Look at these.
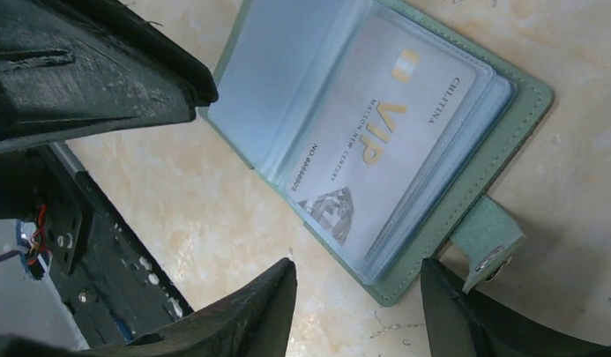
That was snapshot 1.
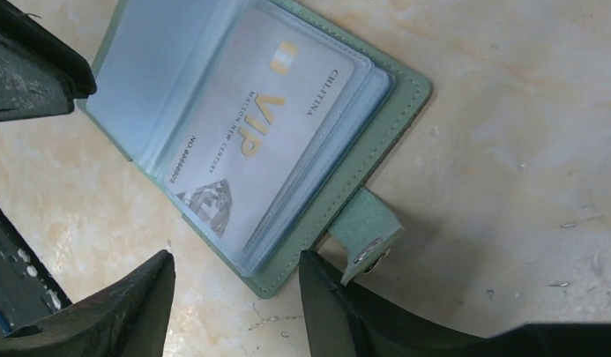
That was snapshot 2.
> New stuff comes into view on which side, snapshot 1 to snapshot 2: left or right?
Right
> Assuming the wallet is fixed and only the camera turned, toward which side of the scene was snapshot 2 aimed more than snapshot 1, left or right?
Right
